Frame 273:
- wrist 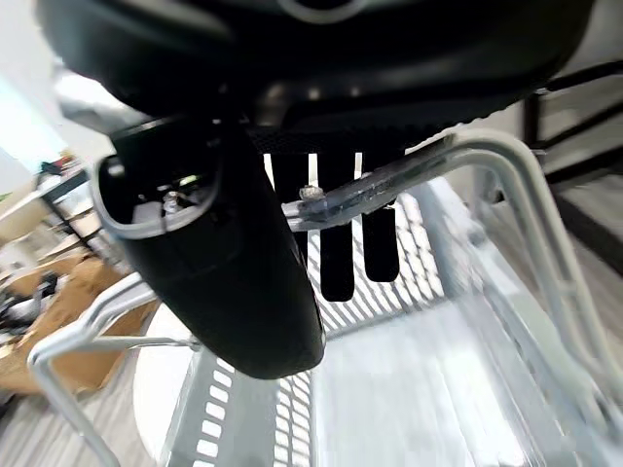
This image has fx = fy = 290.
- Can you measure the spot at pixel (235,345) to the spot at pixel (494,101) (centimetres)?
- About 7.7 centimetres
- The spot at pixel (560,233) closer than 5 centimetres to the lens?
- Nope
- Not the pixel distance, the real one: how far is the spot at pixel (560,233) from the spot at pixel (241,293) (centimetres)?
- About 13.2 centimetres
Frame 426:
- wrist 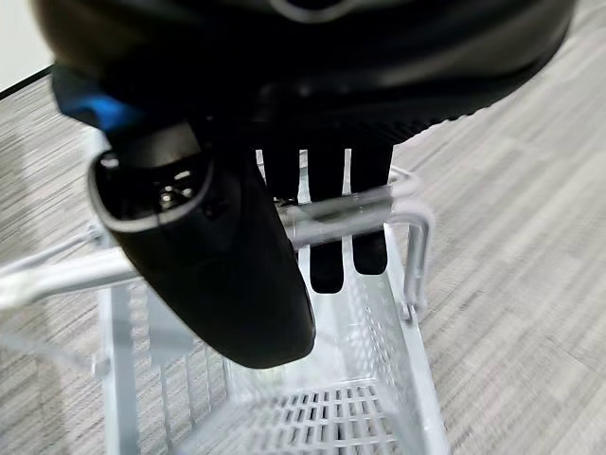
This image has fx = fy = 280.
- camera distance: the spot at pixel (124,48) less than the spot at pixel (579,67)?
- Yep
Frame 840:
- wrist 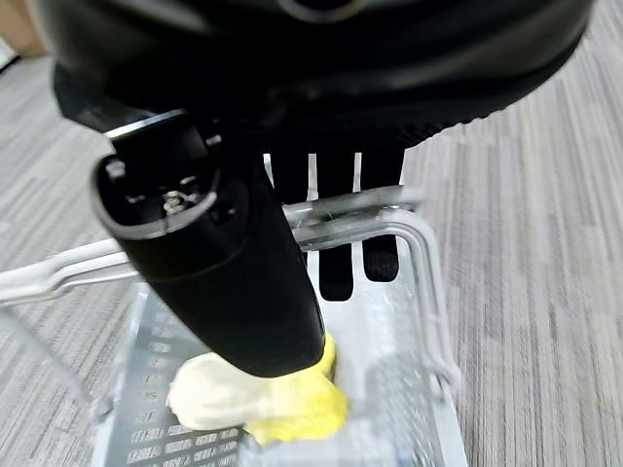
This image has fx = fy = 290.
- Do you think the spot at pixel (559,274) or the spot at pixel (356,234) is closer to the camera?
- The spot at pixel (356,234)
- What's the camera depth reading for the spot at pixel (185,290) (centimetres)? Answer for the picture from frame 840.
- About 6.1 centimetres
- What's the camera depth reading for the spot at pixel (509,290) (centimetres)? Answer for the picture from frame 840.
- About 57.5 centimetres
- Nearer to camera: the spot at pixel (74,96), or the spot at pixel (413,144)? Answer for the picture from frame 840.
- The spot at pixel (74,96)
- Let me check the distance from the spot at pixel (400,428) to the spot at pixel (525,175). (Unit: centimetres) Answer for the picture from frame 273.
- About 33.8 centimetres
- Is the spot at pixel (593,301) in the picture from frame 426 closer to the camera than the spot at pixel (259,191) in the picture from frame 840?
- Nope
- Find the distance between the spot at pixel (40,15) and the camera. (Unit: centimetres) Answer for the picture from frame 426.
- About 4.3 centimetres
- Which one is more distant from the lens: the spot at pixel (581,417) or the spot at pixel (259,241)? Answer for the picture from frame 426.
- The spot at pixel (581,417)
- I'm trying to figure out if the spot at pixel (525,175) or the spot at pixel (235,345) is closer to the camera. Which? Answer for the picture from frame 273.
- The spot at pixel (235,345)
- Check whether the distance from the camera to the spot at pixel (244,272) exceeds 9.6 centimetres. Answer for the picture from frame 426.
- Nope
